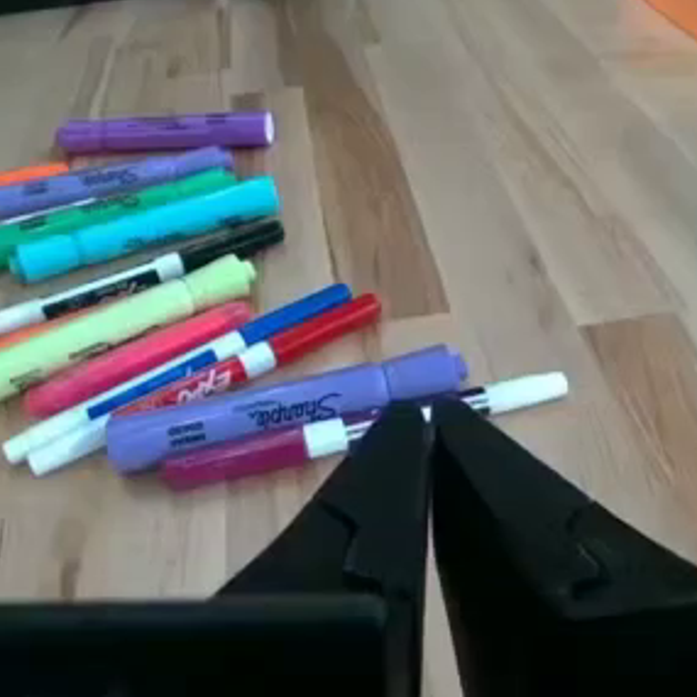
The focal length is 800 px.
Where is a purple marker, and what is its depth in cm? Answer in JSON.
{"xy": [155, 436], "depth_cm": 26.0}
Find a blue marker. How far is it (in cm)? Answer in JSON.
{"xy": [45, 258], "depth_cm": 35.1}
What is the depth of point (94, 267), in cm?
36.4
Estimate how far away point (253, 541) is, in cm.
24.4
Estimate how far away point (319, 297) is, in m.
0.316
